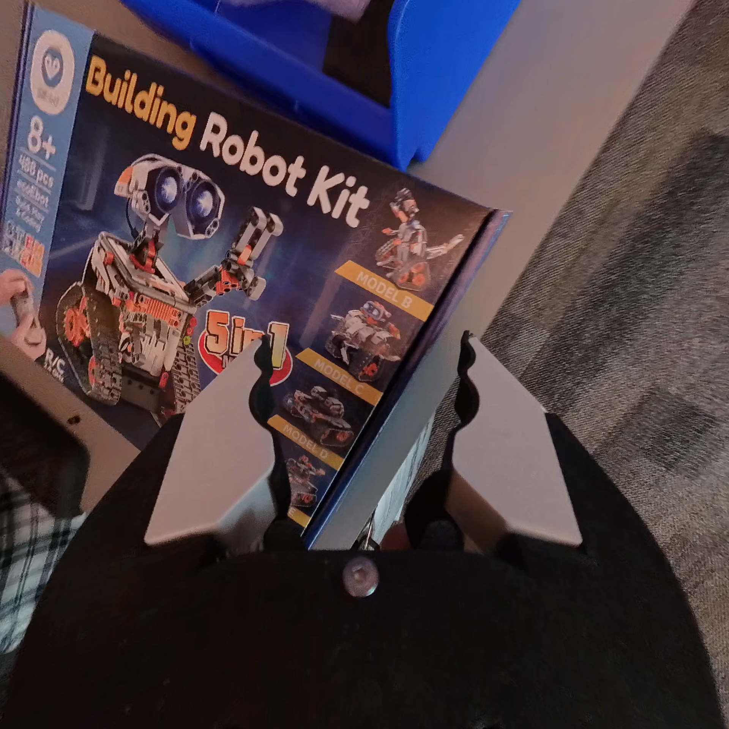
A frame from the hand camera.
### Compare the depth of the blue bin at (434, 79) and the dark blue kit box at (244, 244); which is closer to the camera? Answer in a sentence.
From the camera's viewpoint, the closer of the blue bin at (434, 79) and the dark blue kit box at (244, 244) is the blue bin.

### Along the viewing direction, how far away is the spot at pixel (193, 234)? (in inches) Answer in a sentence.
Looking through the camera, the spot at pixel (193, 234) is about 6.7 in away.

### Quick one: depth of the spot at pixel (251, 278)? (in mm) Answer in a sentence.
Looking through the camera, the spot at pixel (251, 278) is about 162 mm away.

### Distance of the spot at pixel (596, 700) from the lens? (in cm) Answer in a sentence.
The spot at pixel (596, 700) sits 3.8 cm from the camera.

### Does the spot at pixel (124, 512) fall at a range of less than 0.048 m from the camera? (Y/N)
N.

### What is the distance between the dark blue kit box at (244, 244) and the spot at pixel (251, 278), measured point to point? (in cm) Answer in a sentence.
Between the dark blue kit box at (244, 244) and the spot at pixel (251, 278), the distance is 1.8 cm.

